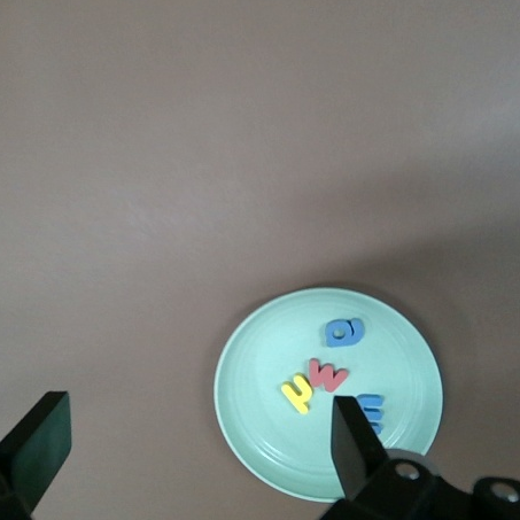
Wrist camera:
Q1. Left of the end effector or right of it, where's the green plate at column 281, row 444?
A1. Right, I think.

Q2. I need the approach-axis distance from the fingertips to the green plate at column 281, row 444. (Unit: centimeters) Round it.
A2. 25 cm in the pointing direction.

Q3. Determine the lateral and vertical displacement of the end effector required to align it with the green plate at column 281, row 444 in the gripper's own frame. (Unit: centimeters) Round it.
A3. Go 6 cm to the right and 15 cm down.

